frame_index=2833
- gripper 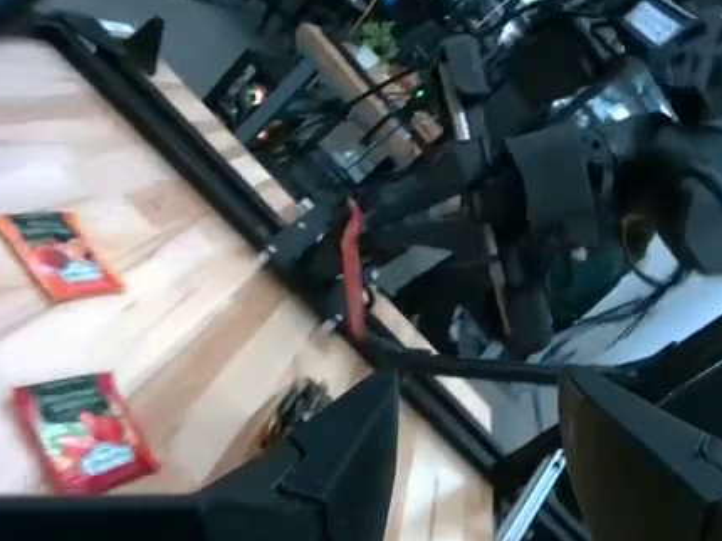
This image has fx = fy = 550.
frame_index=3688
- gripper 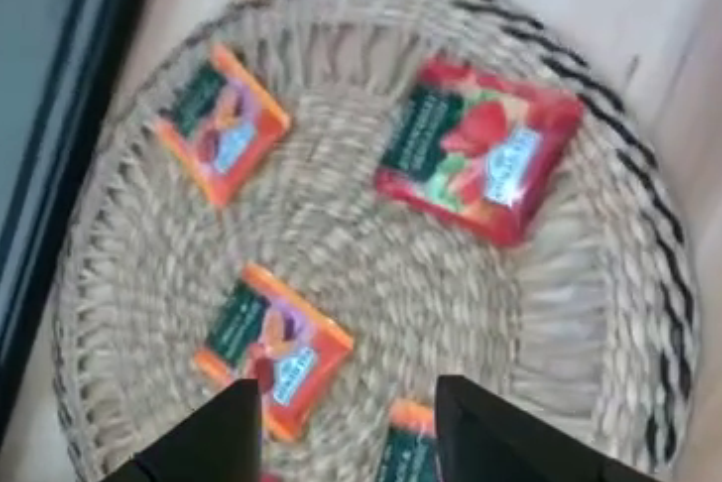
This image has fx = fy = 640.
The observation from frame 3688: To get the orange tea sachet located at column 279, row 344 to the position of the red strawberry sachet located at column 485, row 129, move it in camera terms 3.5 inches to the right, 3.8 inches up and 2.1 inches back.
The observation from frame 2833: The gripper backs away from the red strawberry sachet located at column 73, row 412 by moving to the right.
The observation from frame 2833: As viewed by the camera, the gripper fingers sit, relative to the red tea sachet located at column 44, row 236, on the right.
